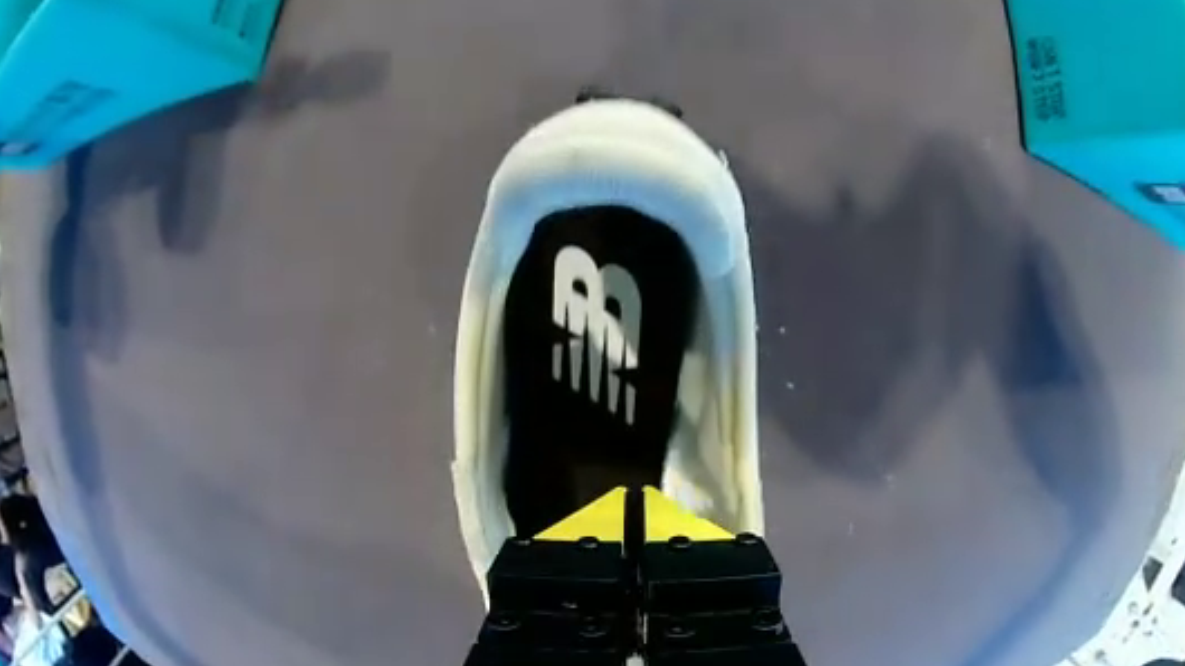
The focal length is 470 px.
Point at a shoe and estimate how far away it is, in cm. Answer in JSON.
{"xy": [602, 376], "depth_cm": 15.2}
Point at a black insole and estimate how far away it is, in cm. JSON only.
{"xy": [602, 291], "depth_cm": 14.7}
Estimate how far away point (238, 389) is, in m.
0.180
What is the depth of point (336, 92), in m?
0.162
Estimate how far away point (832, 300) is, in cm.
19.7
